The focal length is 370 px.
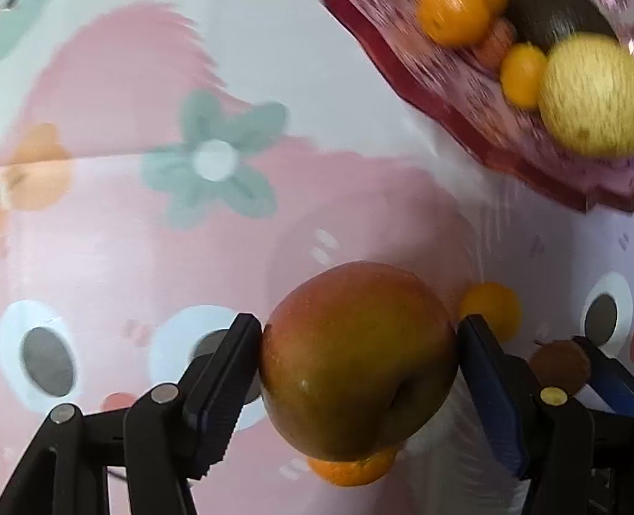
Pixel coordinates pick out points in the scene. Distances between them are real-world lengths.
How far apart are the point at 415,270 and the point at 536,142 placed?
3.46 inches

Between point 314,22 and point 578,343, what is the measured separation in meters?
0.210

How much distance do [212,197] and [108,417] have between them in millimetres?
119

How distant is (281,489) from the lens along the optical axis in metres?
0.177

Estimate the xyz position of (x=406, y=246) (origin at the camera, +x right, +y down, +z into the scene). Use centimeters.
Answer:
(4.4, -0.5, 18.3)

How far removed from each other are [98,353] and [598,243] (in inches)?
12.10

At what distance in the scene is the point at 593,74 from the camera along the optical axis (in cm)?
10.4

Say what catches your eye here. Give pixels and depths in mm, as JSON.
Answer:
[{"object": "tablecloth", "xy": [114, 180], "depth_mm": 165}, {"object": "apple", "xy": [357, 362], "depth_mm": 87}]

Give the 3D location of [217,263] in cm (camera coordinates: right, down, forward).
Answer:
(-4.7, 0.3, 17.2)

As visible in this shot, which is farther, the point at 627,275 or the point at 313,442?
the point at 627,275

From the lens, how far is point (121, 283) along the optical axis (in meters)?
0.167

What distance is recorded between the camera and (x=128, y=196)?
166 millimetres

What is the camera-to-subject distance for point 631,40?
15.8cm

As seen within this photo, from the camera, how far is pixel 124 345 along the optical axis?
0.167m

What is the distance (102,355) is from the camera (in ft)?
0.544

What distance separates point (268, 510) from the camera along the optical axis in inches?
6.96

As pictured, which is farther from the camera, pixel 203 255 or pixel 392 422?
pixel 203 255

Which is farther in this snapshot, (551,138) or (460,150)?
(460,150)
